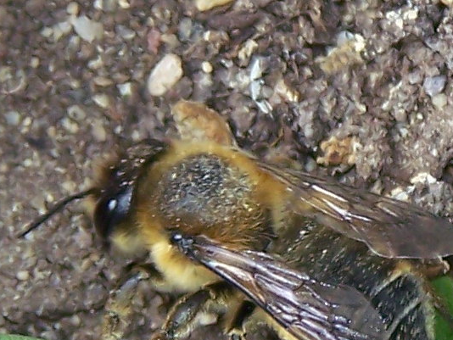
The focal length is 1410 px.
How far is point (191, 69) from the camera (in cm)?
5.9
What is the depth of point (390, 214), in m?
0.053
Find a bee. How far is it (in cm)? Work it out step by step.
Location: (271, 254)
Edge pixels: (70, 197), (433, 319)
Size in the image = sqrt((433 - 70)^2 + (319 - 197)^2) = 383 px
True size ≈ 1.5 cm
Distance from the camera = focal length * true size / size in the image = 1410 * 1.5 / 383 = 5.5 cm
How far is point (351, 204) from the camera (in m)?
0.054
